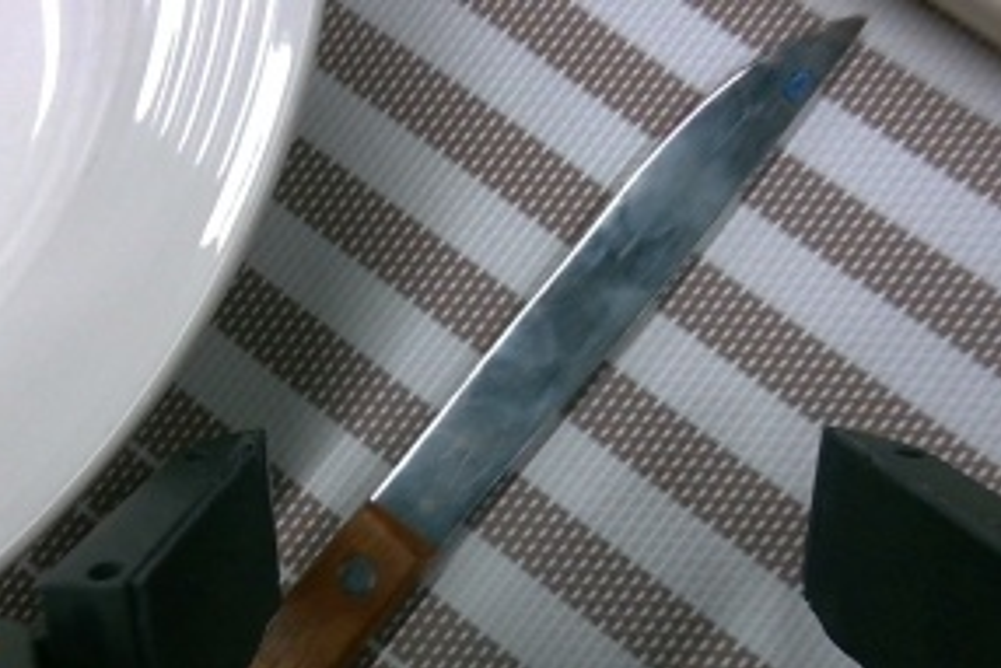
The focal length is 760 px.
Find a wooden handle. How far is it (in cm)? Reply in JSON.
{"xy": [351, 592], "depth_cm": 11.6}
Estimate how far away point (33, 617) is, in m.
0.11
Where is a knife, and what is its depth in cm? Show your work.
Position in the image: (614, 274)
Edge pixels: (449, 407), (516, 463)
Size in the image = √((516 − 449)² + (463 − 407)²) = 87 px
Real size ≈ 1.4 cm
Depth = focal length × real size ÷ size in the image = 760 × 1.4 ÷ 87 = 12.2 cm
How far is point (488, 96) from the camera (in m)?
0.13
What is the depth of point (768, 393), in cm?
12.0
